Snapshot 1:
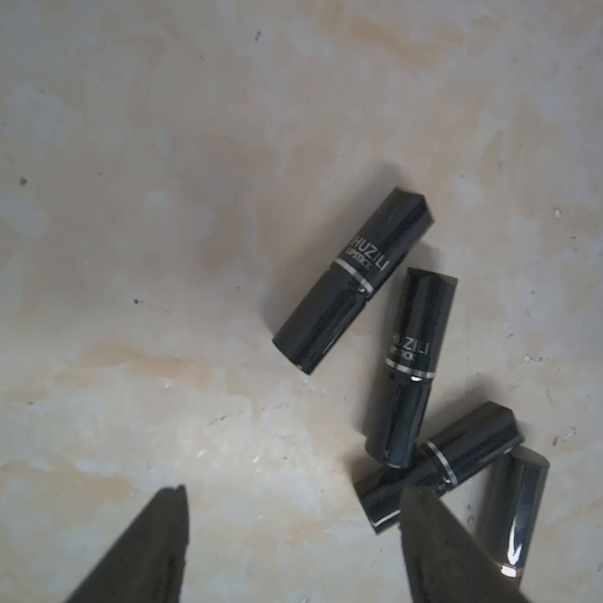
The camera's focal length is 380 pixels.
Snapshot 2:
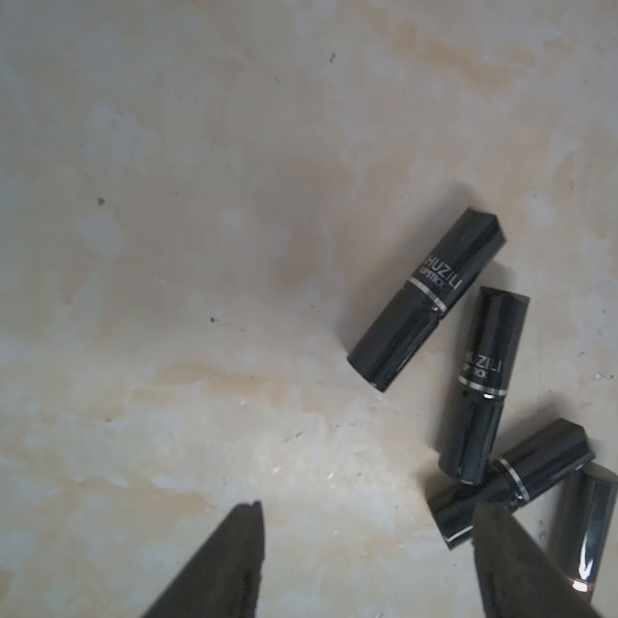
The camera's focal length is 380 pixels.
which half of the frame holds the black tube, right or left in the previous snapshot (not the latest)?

right

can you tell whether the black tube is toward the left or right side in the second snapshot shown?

right

